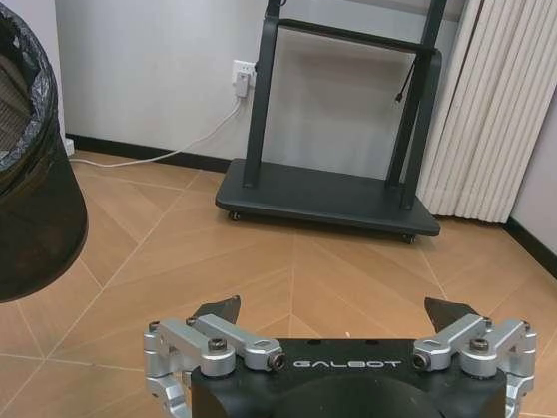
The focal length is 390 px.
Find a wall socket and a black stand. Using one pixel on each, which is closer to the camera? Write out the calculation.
Wall socket: at (241, 67), depth ~ 141.3 cm
Black stand: at (256, 187), depth ~ 125.9 cm
Comparison: 125.9 < 141.3
Closer to the camera: black stand
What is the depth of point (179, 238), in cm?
105.6
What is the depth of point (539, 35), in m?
1.252
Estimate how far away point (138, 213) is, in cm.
114.6
